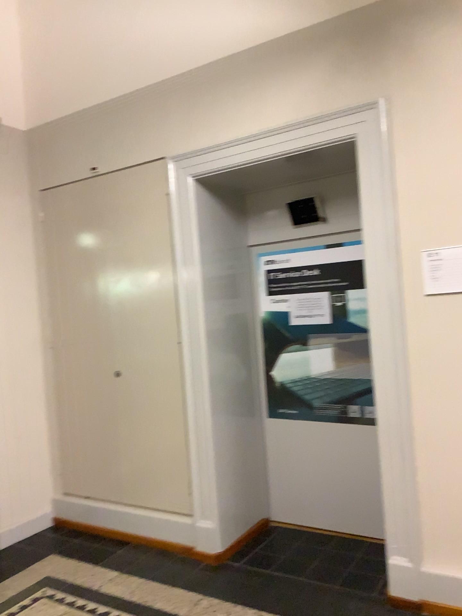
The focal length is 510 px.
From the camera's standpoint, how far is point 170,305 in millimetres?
3314

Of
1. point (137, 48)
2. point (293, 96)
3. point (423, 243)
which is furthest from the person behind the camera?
point (137, 48)

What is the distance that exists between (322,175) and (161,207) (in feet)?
3.47

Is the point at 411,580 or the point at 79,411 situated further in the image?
the point at 79,411

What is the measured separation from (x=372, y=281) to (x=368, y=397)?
41.5 inches

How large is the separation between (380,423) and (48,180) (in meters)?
2.93

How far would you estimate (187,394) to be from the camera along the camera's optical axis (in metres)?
3.23

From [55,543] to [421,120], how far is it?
11.3 ft

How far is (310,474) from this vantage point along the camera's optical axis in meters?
3.51

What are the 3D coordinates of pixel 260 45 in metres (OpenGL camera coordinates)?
(0.17, 1.46, -2.93)

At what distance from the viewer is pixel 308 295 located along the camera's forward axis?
3.47 metres

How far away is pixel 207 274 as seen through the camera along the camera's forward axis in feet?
10.4

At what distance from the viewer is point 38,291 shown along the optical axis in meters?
3.89

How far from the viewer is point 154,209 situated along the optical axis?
3354 mm

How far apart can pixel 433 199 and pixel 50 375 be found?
297 centimetres

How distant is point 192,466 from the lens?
3240 millimetres

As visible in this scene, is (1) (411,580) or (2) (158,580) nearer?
(1) (411,580)

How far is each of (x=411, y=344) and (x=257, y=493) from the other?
5.44ft

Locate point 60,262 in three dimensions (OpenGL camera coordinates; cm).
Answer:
(-128, 29, -384)

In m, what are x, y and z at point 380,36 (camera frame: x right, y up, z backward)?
(0.75, 1.33, -2.56)

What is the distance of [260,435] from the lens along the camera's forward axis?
3.52 m

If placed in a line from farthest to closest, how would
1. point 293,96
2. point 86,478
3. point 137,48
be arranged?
point 86,478 → point 137,48 → point 293,96

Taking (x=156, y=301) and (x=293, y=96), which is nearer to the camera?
(x=293, y=96)
